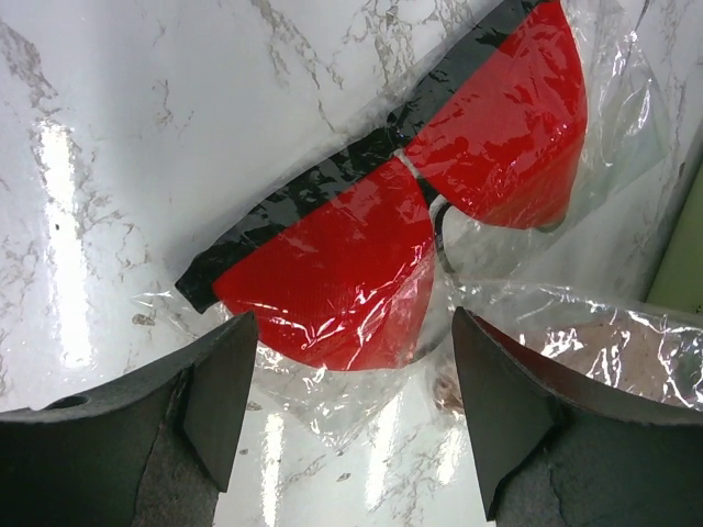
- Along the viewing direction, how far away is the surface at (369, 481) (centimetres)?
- 32.8 centimetres.
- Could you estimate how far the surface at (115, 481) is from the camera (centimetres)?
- 6.4 centimetres.
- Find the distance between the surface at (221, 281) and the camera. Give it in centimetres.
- 21.2 centimetres.
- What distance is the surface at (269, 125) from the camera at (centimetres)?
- 20.4 centimetres.
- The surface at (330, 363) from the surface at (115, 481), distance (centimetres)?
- 19.4 centimetres.
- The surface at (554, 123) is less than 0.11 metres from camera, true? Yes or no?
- No.
